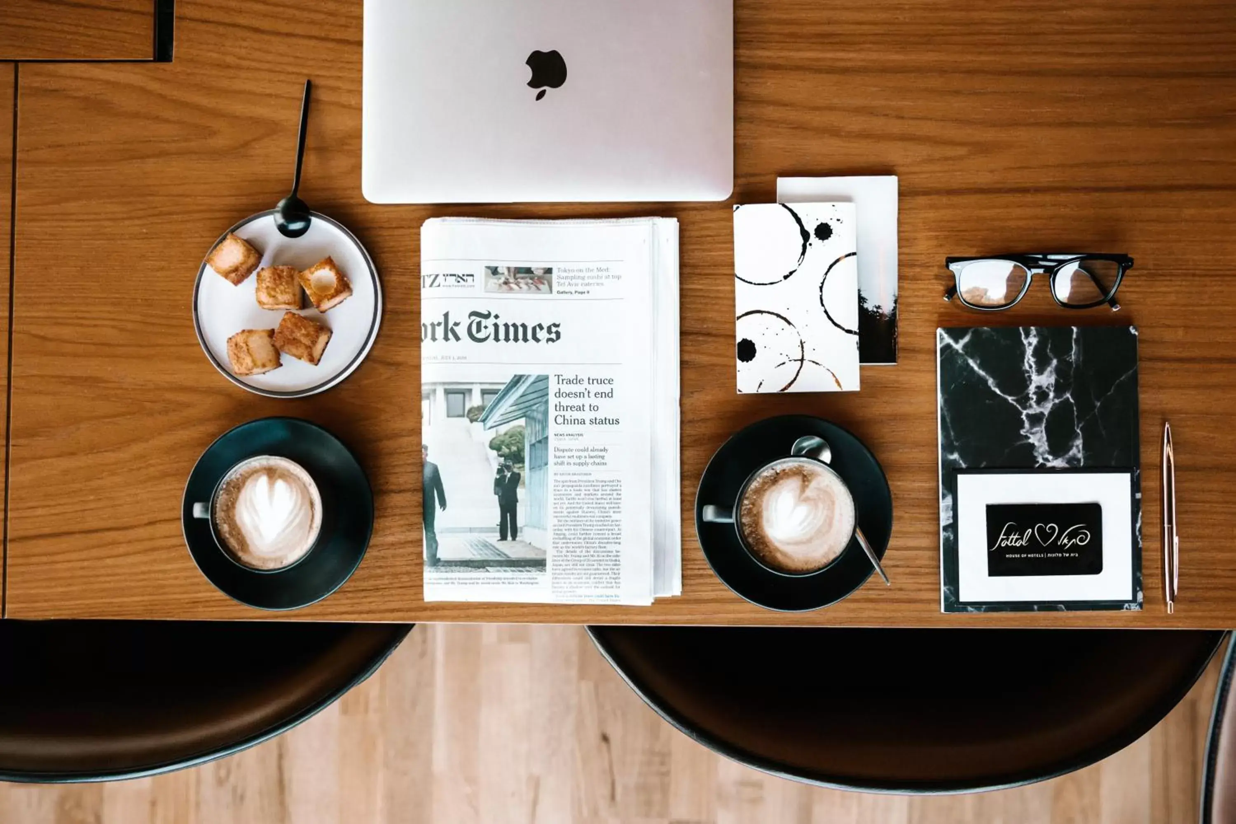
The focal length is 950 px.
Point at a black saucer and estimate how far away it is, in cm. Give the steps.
Location: (763, 452)
Endpoints: (783, 610), (805, 415)
Size in pixels = sqrt((805 - 783)^2 + (610 - 415)^2) = 196 px
Real size: about 14.8 cm
Distance from the camera = focal length * real size / size in pixels = 950 * 14.8 / 196 = 71.7 cm
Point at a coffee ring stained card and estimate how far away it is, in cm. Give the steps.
Location: (796, 297)
Endpoints: (794, 205), (799, 391)
Size in pixels = sqrt((799 - 794)^2 + (391 - 205)^2) = 186 px
Real size: about 14.3 cm
Distance from the camera = focal length * real size / size in pixels = 950 * 14.3 / 186 = 73.0 cm
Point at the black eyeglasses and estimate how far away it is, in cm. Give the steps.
Location: (1019, 275)
Endpoints: (954, 279), (1122, 277)
Size in pixels = sqrt((1122 - 954)^2 + (279 - 277)^2) = 168 px
Real size: about 13.0 cm
Distance from the camera = focal length * real size / size in pixels = 950 * 13.0 / 168 = 73.5 cm
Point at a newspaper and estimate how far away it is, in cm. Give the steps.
Location: (550, 410)
Endpoints: (546, 221), (554, 599)
Size in pixels = sqrt((554 - 546)^2 + (599 - 221)^2) = 378 px
Real size: about 29.4 cm
Distance from the camera = focal length * real size / size in pixels = 950 * 29.4 / 378 = 73.9 cm
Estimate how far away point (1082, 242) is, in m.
0.74
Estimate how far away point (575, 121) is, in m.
0.72
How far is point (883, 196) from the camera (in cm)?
73.7
